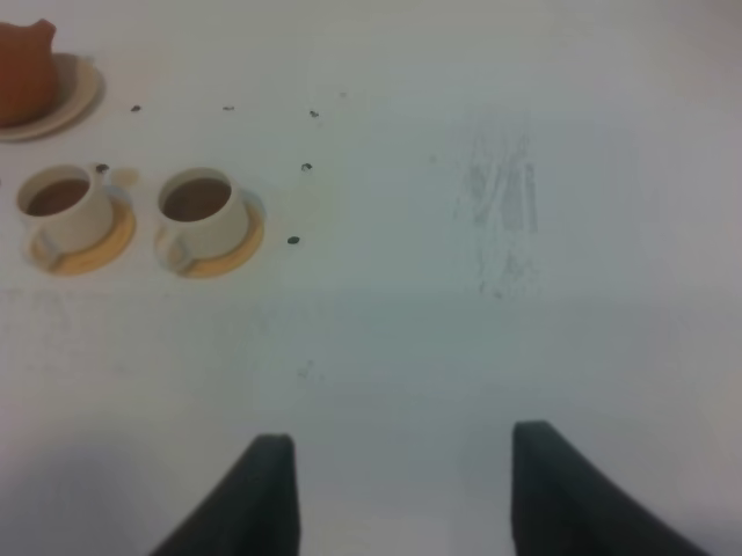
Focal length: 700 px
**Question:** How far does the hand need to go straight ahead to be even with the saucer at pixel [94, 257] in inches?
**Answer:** around 13.8 inches

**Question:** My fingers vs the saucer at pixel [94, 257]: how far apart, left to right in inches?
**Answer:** 7.5 inches to the left

